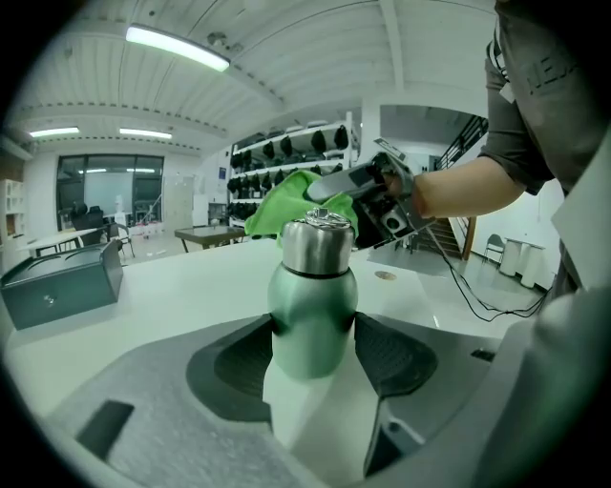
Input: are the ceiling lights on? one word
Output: yes
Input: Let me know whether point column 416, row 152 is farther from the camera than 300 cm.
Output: yep
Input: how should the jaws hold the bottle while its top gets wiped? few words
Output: firmly around the body, kept upright
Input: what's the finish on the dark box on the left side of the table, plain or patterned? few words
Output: plain, solid dark color
